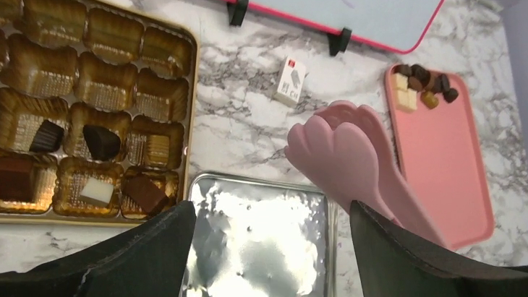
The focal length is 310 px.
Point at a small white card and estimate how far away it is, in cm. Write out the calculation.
Pixel: (292, 80)
Opposite edges: (284, 104), (297, 62)
Size in pixels = sqrt((297 - 284)**2 + (104 - 62)**2) = 44 px
Real size ~ 5.6 cm
Distance from the camera = focal length * real size / size in pixels = 310 * 5.6 / 44 = 39.5 cm
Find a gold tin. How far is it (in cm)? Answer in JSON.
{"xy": [189, 114], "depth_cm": 27.6}
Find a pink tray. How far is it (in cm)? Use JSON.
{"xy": [440, 164], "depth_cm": 52.9}
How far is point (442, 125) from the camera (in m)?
0.551
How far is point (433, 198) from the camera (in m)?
0.507
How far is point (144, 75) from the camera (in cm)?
27.1
